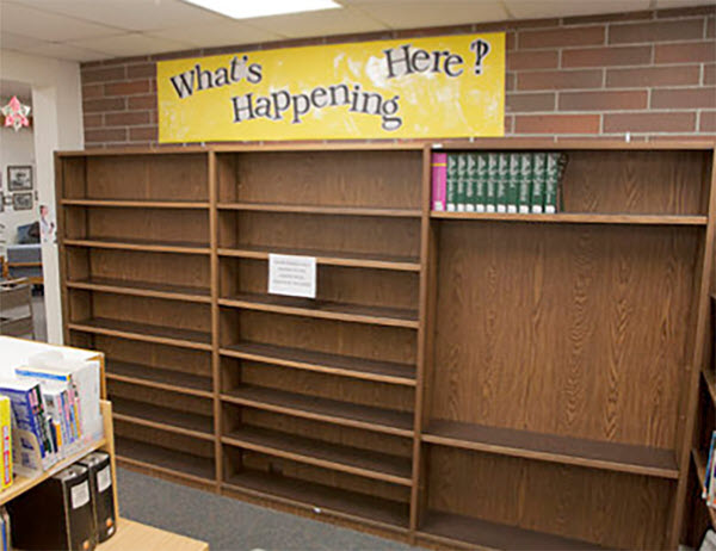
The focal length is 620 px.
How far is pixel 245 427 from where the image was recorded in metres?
3.65

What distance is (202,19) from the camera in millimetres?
2865

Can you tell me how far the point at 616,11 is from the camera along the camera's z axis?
8.59ft

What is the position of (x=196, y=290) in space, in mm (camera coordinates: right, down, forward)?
(-943, 87, 3637)

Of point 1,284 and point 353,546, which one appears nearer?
point 353,546

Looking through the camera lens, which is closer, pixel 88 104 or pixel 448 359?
pixel 448 359

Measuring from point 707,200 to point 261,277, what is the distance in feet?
7.28

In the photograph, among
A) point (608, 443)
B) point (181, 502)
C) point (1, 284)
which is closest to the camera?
point (608, 443)

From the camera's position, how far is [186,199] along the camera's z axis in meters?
3.69

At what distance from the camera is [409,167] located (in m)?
3.10

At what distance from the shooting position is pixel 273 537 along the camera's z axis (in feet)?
10.3

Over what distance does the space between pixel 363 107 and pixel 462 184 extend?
0.75 meters

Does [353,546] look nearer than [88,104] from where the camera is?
Yes

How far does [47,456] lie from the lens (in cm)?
175

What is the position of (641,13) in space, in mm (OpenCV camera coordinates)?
(1193, -1102, 2625)

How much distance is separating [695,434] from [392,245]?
5.27 feet

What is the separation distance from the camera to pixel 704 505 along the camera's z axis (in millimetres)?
2752

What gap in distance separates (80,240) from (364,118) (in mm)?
1958

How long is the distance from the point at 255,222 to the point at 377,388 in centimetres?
114

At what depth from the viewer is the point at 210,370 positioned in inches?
149

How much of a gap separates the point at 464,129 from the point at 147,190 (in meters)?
1.99

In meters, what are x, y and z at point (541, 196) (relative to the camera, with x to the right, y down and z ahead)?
(0.78, -0.34, 2.65)

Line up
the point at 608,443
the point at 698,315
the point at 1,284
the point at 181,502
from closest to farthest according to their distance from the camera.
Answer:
1. the point at 698,315
2. the point at 608,443
3. the point at 181,502
4. the point at 1,284
